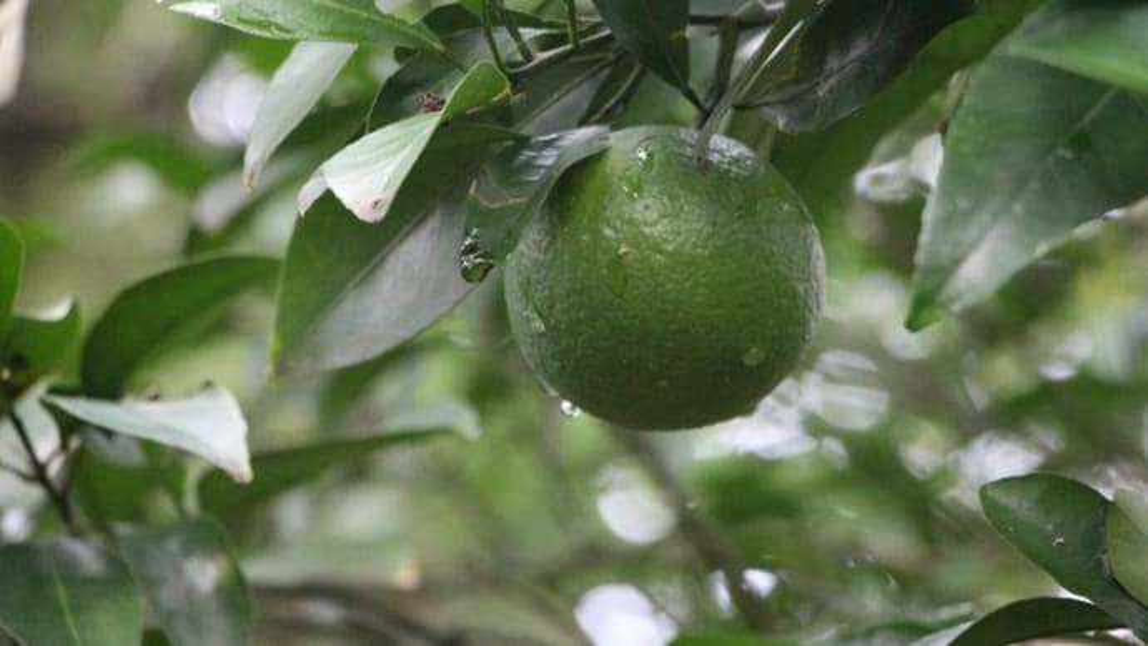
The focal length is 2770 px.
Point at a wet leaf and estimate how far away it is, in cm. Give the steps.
Position in the image: (175, 425)
Edges: (45, 397), (245, 438)
Size in the image = √((245 - 45)² + (438 - 397)²) = 204 px
Real size ≈ 4.8 cm
Depth = focal length · real size / size in the image = 2770 · 4.8 / 204 = 65.2 cm
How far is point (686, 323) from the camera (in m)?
0.582
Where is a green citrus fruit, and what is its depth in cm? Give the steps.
Position in the image: (666, 280)
Edges: (513, 333), (816, 230)
Size in the image = √((816 - 513)² + (333 - 230)²) = 320 px
Real size ≈ 6.8 cm
Depth = focal length · real size / size in the image = 2770 · 6.8 / 320 = 58.9 cm
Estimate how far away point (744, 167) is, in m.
0.599
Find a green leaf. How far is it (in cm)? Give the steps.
Position in the image: (323, 460)
Edges: (200, 500), (473, 413)
Size in the image = √((473 - 200)² + (500 - 413)²) = 287 px
Real size ≈ 8.3 cm
Depth = focal length · real size / size in the image = 2770 · 8.3 / 287 = 80.1 cm
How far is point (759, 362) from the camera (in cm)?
59.1
